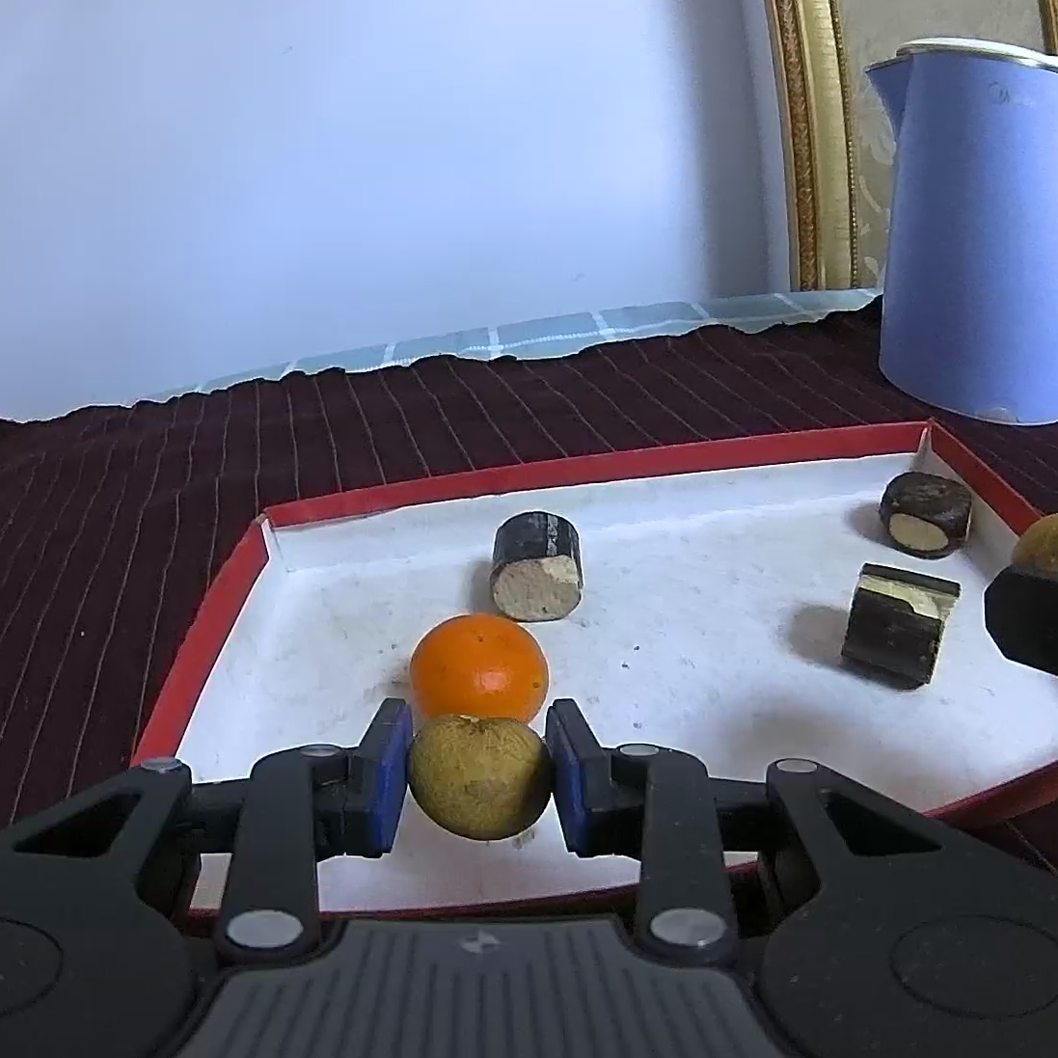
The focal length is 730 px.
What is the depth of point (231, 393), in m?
0.57
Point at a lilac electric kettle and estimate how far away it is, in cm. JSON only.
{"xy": [991, 290], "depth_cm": 32.7}
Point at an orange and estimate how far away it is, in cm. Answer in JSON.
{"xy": [476, 665], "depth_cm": 21.4}
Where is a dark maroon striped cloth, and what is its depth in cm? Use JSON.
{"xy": [0, 674], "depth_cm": 29.3}
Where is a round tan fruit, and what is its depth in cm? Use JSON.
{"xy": [482, 778], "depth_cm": 12.7}
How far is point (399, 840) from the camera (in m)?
0.20
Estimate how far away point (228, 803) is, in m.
0.09
